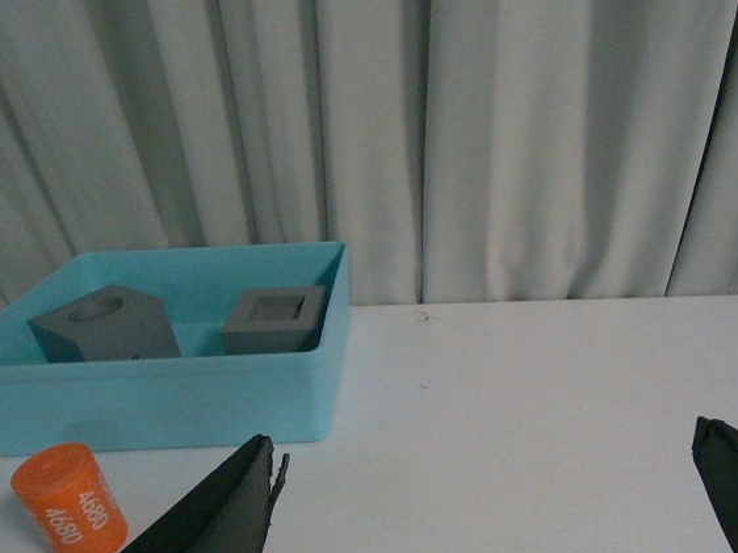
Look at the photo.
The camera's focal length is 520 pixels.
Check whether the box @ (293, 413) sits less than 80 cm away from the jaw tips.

Yes

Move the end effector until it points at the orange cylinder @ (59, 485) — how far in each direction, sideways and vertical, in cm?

Left by 24.5 cm; down by 19.3 cm

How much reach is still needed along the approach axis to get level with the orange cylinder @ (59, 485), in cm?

16.3 cm

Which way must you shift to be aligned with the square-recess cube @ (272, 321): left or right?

Left

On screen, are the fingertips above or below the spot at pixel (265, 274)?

Below

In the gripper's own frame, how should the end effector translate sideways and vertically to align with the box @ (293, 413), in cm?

Left by 12.1 cm; down by 23.0 cm

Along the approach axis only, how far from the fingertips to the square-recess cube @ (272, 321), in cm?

35.9 cm

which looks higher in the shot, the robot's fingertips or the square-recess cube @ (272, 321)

The square-recess cube @ (272, 321)

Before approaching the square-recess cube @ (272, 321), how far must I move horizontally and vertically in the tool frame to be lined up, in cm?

Left by 15.2 cm; down by 18.2 cm

